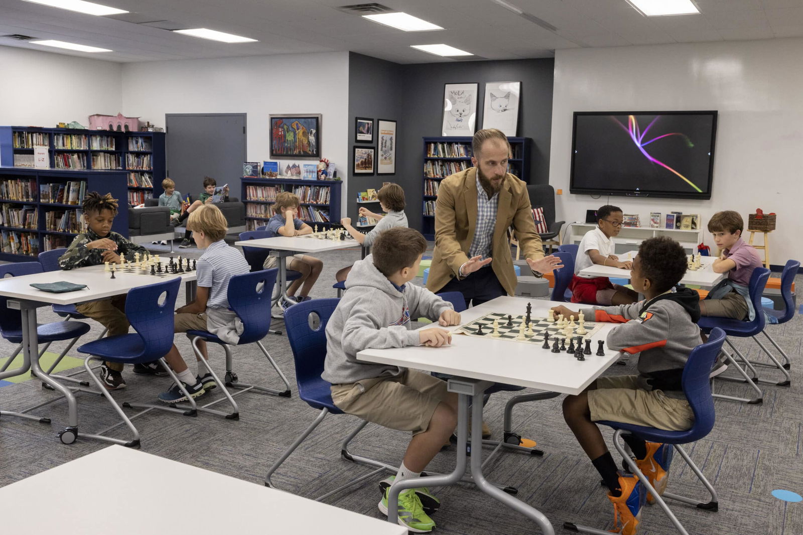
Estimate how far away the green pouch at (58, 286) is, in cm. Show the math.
Edge pixels: (37, 289), (86, 285)
Real size ≈ 26.1 cm
Size in pixels = √((86 − 37)² + (289 − 285)²) = 49 px
Focal length ≈ 680 px
Distance from the camera = focal length × real size / size in pixels = 680 × 26.1 / 49 = 362.2 cm
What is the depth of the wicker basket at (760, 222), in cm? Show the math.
Edge pixels: (748, 222), (776, 222)
Real size ≈ 37.5 cm
Size in pixels = 776 − 748 = 28 px
Distance from the camera = focal length × real size / size in pixels = 680 × 37.5 / 28 = 910.7 cm
